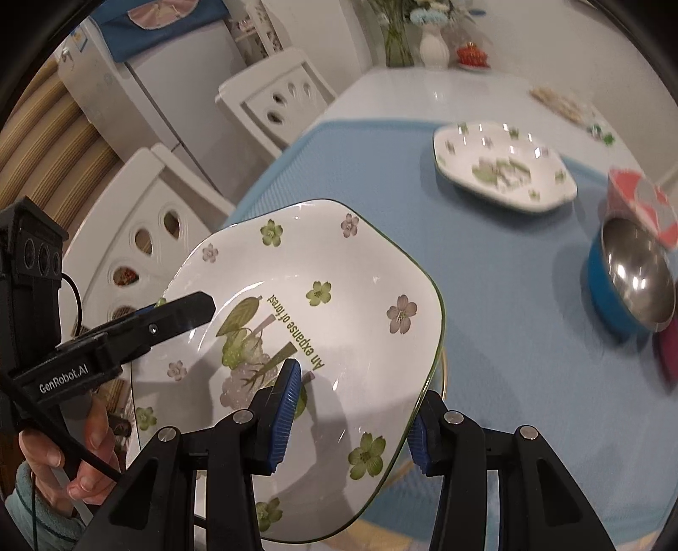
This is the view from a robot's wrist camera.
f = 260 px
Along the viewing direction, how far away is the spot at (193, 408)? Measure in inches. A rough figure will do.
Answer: around 5 inches
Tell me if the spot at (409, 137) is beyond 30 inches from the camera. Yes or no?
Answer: no
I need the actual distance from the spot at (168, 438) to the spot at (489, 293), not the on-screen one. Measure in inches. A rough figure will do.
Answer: around 10 inches
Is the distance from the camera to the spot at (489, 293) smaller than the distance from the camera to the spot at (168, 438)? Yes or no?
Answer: no
